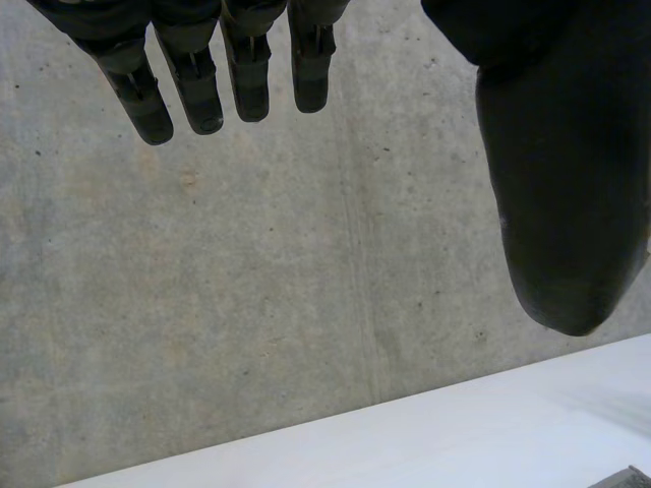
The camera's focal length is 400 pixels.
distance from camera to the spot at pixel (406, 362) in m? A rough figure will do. Maybe 0.69 m.
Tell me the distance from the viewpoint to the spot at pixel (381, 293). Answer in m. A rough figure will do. Somewhere near 0.68 m.
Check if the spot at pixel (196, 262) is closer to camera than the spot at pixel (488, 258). Yep
